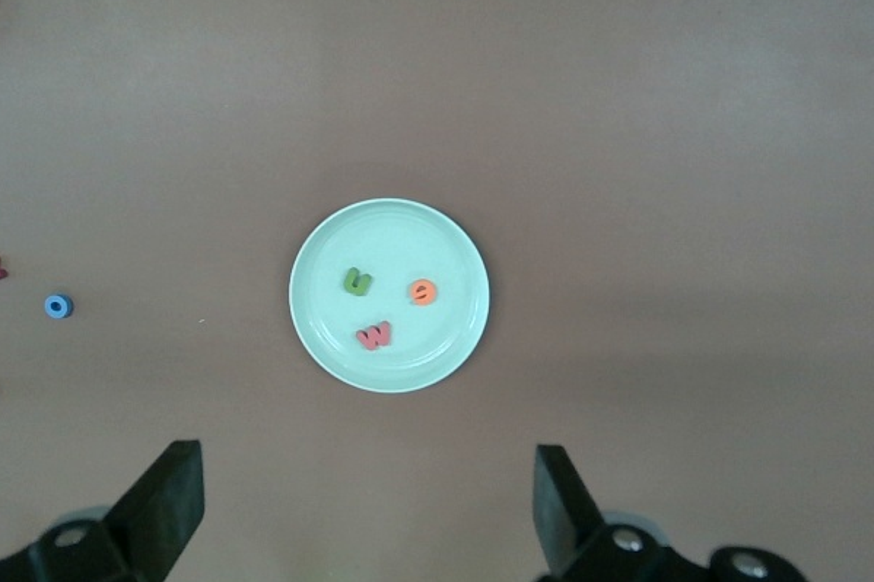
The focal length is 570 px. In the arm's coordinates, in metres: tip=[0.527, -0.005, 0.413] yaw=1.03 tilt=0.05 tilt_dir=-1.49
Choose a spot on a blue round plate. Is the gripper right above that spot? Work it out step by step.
Blue round plate: pixel (396, 241)
Spot straight below the gripper: (413, 251)
Offset right in the image ≈ -0.018 m
Offset up in the image ≈ 0.010 m
Image right, in the arm's axes = (cos(yaw), sin(yaw)) = (cos(1.03), sin(1.03)) = (0.515, 0.857)
Image up, in the arm's axes = (-sin(yaw), cos(yaw)) = (-0.857, 0.515)
Move = offset right × image right + offset up × image up = -0.018 × (0.515, 0.857) + 0.010 × (-0.857, 0.515) = (-0.018, -0.010) m
New position = tip + move = (0.527, -0.005) + (-0.018, -0.010) = (0.509, -0.015) m
Length of the move = √((-0.018)² + (-0.010)²) = 0.021 m
Lined up (within 0.02 m)? 0.021 ≥ 0.02, so no
